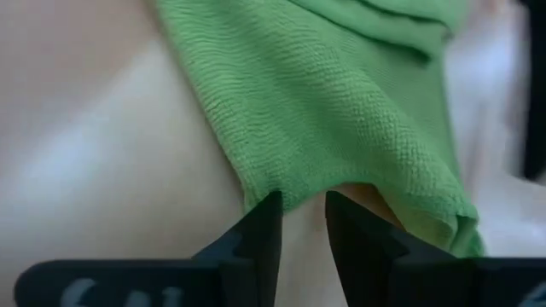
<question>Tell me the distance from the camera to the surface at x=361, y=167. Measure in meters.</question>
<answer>Maybe 0.123 metres.</answer>
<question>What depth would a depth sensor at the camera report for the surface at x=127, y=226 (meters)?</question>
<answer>It's 0.083 metres away.</answer>
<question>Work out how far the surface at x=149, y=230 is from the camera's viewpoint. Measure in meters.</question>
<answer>Close to 0.085 metres.</answer>
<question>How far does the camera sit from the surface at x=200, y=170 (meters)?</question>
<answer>It's 0.096 metres away.</answer>
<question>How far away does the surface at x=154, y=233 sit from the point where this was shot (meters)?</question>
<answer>0.086 metres or so.</answer>
